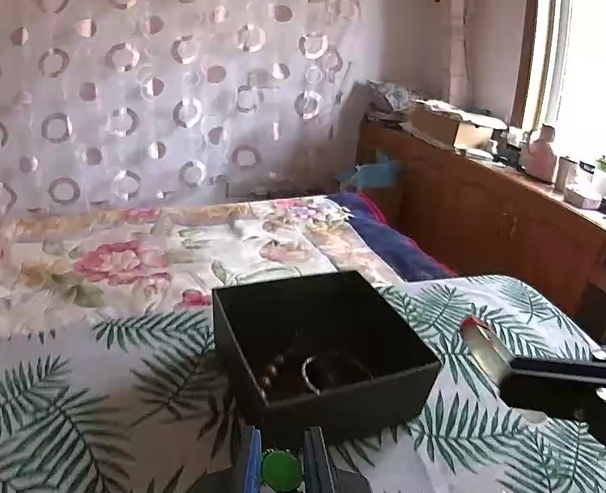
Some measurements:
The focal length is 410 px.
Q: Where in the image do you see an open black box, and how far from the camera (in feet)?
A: (324,360), 1.0 feet
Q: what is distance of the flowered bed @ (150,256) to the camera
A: 3.5 feet
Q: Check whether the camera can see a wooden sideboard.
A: yes
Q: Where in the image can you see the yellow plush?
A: not found
